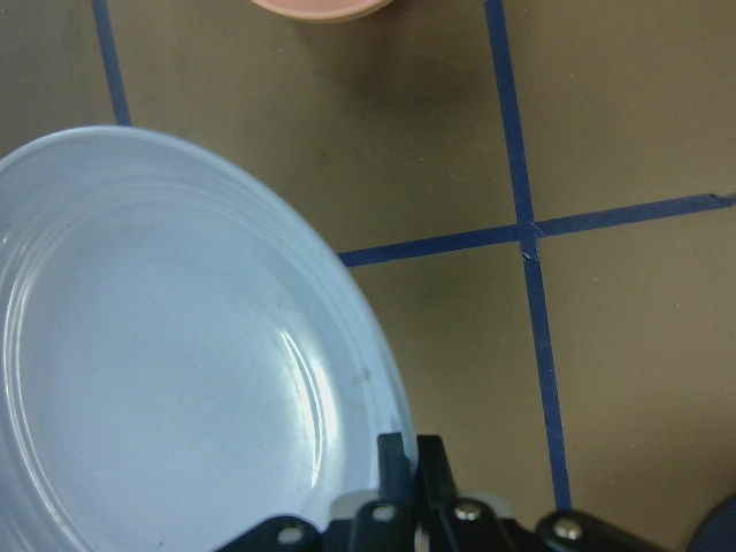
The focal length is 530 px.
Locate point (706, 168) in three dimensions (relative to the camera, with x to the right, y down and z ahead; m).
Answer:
(0.193, -0.062, 0.306)

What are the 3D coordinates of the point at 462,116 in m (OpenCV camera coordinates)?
(0.055, -0.095, 0.319)

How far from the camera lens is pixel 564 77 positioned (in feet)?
1.015

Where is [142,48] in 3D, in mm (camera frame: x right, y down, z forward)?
(-145, -144, 338)

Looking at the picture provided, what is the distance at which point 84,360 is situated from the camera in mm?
214

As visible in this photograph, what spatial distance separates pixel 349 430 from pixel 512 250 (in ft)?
0.550

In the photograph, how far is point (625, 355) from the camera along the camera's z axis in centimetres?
32.6

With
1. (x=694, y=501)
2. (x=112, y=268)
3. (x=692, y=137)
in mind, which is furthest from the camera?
(x=694, y=501)

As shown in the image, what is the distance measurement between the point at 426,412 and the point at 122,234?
0.222 m

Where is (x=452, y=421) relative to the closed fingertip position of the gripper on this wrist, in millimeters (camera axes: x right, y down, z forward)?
(41, 36, 185)

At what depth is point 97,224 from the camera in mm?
193

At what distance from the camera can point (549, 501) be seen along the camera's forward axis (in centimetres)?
34.4

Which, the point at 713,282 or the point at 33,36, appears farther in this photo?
the point at 33,36

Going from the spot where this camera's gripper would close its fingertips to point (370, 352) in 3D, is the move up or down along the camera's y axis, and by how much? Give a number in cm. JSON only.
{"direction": "up", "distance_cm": 3.0}

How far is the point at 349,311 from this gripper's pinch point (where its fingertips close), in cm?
6.5

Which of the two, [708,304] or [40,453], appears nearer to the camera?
[40,453]

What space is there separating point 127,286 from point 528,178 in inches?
8.93

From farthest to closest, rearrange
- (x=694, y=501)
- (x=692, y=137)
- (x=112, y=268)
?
(x=694, y=501) > (x=692, y=137) > (x=112, y=268)

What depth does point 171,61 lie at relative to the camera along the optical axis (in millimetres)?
336

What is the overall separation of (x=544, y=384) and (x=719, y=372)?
0.337ft

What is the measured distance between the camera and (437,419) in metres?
0.346

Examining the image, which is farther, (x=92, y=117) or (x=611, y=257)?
(x=92, y=117)

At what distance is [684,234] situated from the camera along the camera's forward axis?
31.3cm

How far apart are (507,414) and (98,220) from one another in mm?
260

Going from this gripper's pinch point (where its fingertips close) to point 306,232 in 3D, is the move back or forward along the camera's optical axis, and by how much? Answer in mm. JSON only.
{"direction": "forward", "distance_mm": 85}

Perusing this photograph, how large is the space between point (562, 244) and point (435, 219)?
7.8 cm

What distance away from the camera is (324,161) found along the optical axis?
333 millimetres
